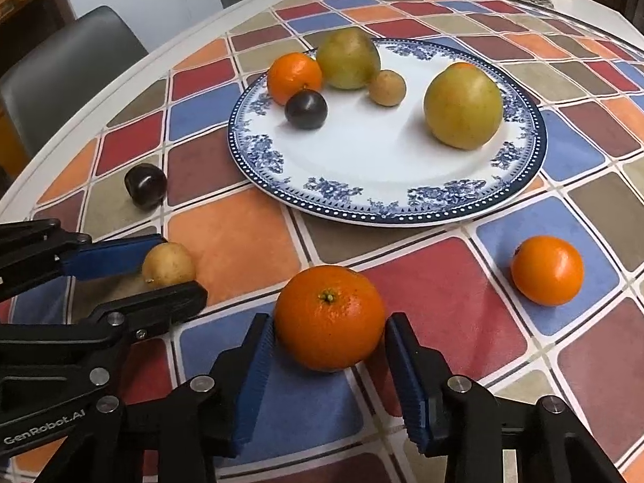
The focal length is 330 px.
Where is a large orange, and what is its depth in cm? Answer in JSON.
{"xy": [330, 317], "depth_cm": 10.4}
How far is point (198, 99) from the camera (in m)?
0.268
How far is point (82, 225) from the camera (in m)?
0.193
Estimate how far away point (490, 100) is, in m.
0.158
